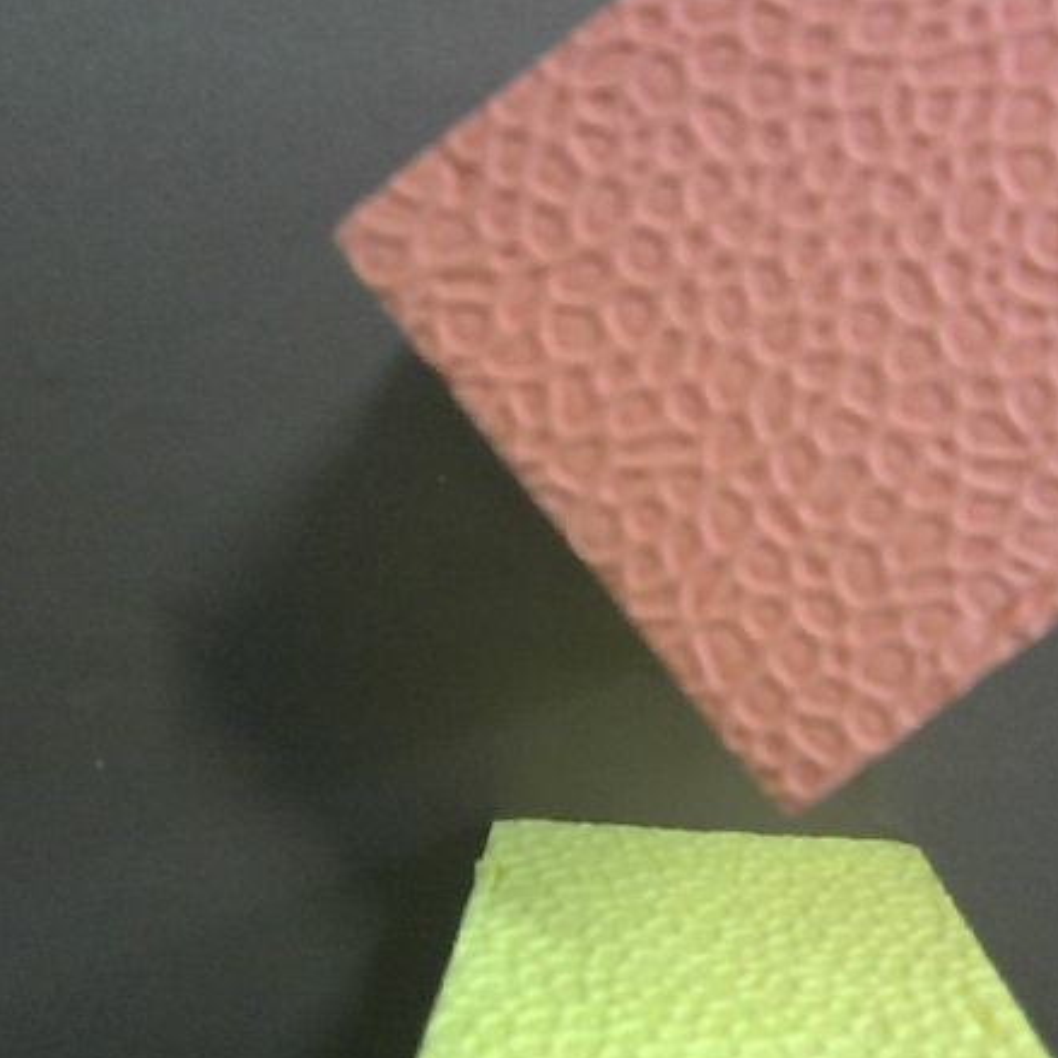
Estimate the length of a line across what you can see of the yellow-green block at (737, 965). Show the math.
Actual size ≈ 6.0 cm
Edges: (449, 965), (994, 965)
Size in the image = 994 - 449 = 545 px
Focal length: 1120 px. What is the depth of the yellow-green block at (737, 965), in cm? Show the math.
Depth = focal length * actual size / size in the image = 1120 * 6.0 / 545 = 12.3 cm
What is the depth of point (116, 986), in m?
0.16
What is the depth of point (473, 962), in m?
0.12
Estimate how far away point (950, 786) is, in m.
0.16
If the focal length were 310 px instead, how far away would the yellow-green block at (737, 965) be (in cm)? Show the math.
Depth = focal length * actual size / size in the image = 310 * 6.0 / 545 = 3.4 cm
